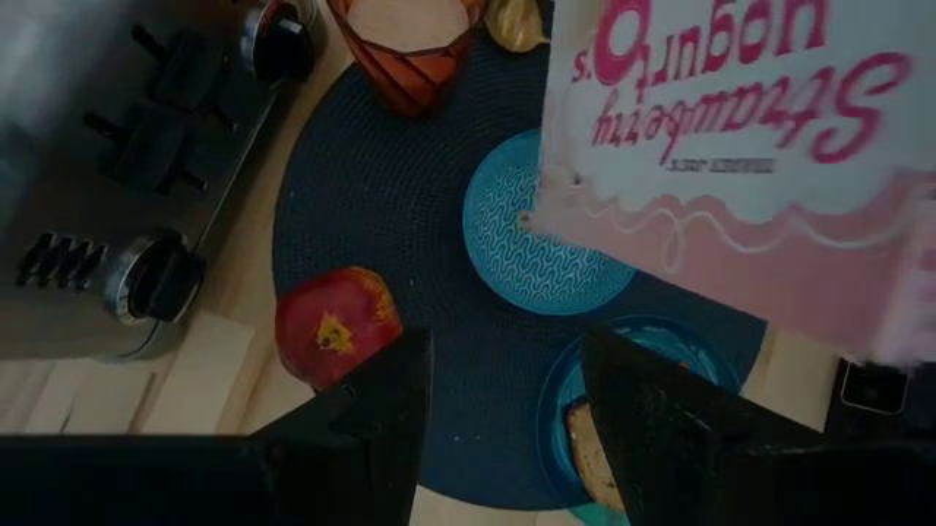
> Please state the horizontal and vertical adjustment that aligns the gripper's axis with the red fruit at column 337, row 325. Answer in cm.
It's 8.3 cm to the left and 6.2 cm down in the gripper's frame.
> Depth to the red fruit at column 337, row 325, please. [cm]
Around 25.7 cm.
